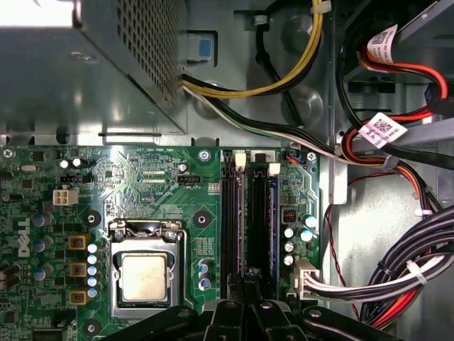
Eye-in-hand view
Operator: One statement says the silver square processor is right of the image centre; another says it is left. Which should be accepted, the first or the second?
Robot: The second
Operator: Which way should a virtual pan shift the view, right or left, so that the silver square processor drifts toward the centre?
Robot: Left
